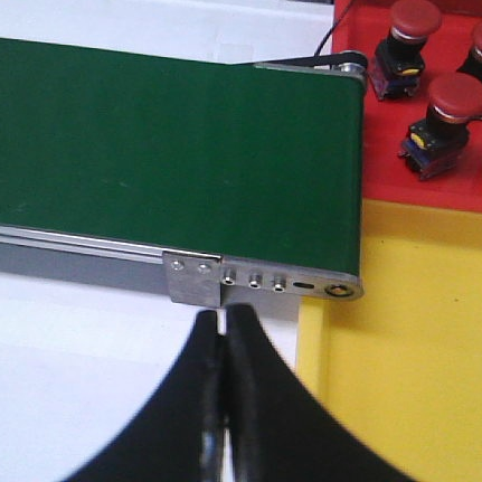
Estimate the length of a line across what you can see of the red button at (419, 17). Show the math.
Actual span ≈ 3.6 cm
Opposite edges: (390, 17), (441, 17)
Apparent span = 441 − 390 = 51 px
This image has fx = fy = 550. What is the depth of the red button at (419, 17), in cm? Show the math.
Distance = focal length × actual span ÷ apparent span = 550 × 3.6 ÷ 51 = 38.8 cm
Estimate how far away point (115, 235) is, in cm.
31.6
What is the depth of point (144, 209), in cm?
32.7
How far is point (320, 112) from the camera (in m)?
0.368
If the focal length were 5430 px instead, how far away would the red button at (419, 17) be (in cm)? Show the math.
Distance = focal length × actual span ÷ apparent span = 5430 × 3.6 ÷ 51 = 383.3 cm
